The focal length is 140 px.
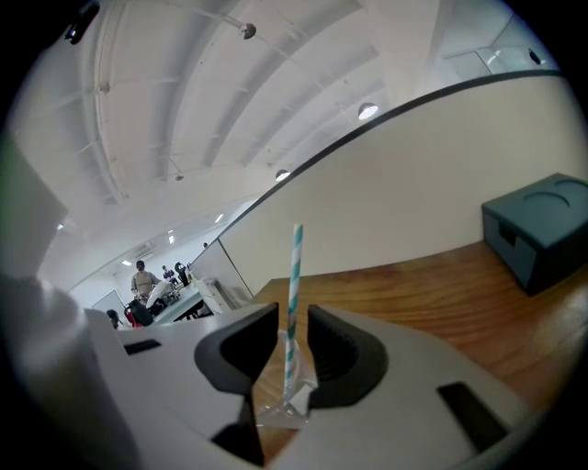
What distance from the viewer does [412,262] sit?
0.22 meters

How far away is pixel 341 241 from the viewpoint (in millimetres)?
305

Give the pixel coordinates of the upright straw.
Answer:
(295, 266)

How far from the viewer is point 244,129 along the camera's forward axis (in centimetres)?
306.0

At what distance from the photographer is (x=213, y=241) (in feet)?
2.39

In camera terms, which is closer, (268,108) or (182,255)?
(268,108)

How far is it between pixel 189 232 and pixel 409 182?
6169 mm

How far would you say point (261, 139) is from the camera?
3708mm

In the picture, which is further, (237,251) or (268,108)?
(268,108)

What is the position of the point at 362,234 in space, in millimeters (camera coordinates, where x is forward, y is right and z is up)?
(270, 138, 1)

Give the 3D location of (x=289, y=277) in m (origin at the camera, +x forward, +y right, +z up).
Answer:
(0.458, -0.019, -0.144)

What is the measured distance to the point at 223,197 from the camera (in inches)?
156.77

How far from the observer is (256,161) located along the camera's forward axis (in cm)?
457.1

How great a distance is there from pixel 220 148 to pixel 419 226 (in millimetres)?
4423

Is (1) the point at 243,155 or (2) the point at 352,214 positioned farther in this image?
(1) the point at 243,155

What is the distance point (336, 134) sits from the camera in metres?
4.19

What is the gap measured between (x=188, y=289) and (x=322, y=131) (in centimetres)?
569.9

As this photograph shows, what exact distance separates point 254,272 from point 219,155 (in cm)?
435.1
